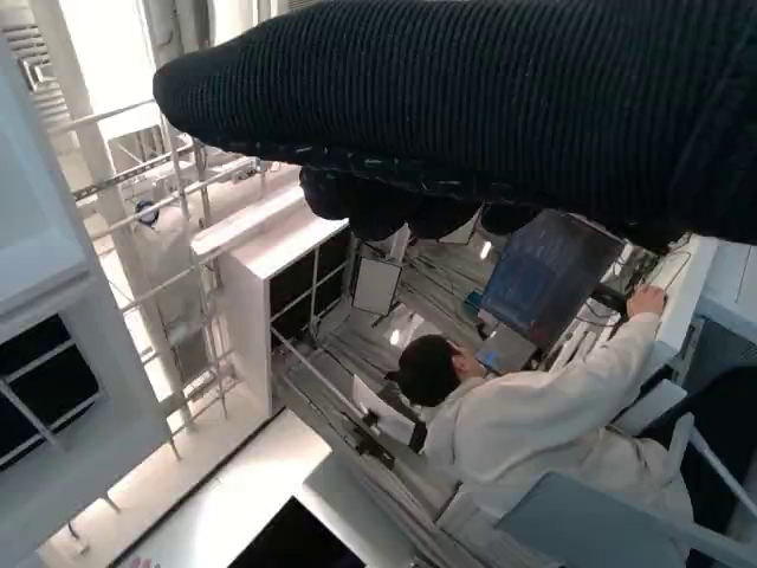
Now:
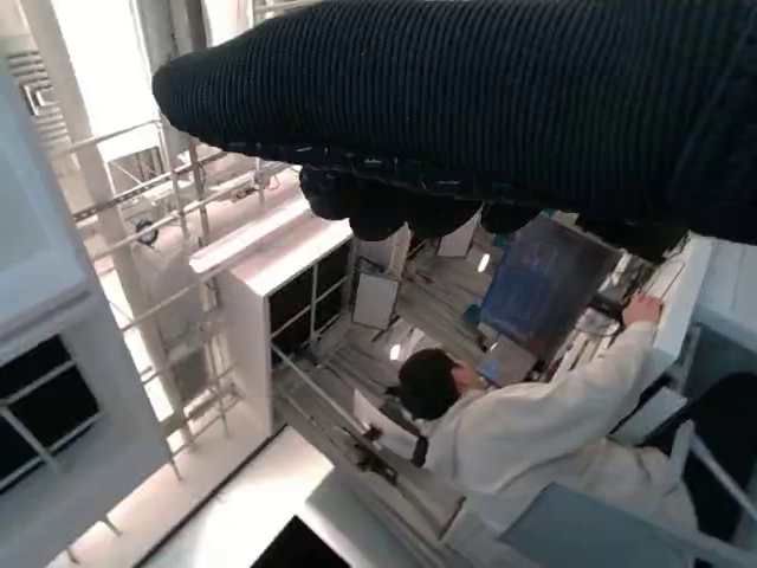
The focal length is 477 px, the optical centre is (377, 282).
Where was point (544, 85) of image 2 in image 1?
on the gripper
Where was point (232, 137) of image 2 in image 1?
on the gripper
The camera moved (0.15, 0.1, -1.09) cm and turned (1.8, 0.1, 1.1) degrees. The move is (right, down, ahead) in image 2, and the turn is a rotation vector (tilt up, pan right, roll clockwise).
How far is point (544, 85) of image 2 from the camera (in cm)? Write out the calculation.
In image 1: it moves with the camera, so can't triangulate
Depth ≈ 5.8 cm
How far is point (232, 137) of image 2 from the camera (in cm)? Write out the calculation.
In image 1: it moves with the camera, so can't triangulate
Depth ≈ 8.4 cm
